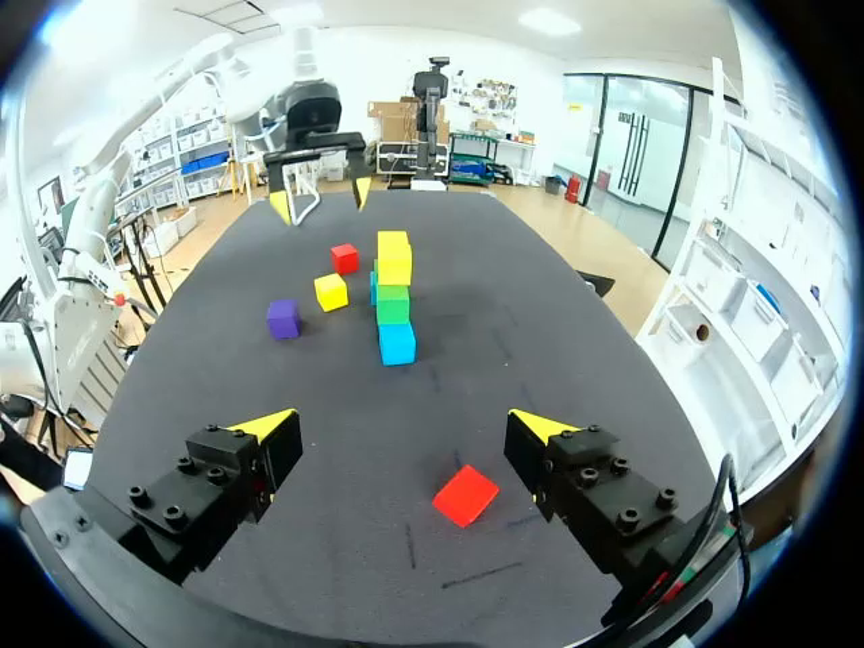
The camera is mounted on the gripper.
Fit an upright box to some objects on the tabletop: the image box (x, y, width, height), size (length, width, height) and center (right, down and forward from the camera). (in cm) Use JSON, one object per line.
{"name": "blue cube", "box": [378, 323, 38, 43], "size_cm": [3.1, 2.3, 3.1], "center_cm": [-3.3, 2.2, 26.9]}

